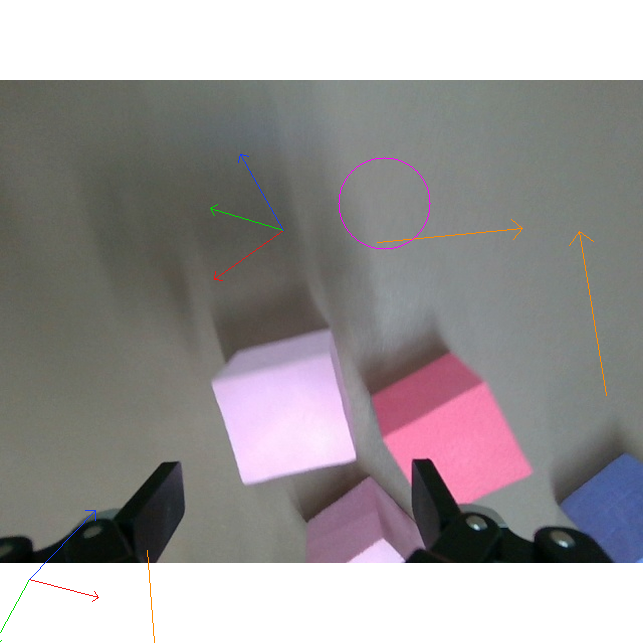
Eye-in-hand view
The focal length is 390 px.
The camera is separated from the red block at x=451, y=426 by 0.20 m.
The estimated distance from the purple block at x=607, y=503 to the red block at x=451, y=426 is 0.14 m.
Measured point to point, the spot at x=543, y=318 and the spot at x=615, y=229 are 0.07 m apart.
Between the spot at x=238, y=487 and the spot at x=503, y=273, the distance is 0.23 m.
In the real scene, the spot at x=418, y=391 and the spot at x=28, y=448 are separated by 0.26 m, point to point.
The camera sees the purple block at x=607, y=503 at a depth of 0.25 m.
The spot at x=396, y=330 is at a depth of 0.25 m.
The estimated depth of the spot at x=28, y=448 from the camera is 0.26 m.
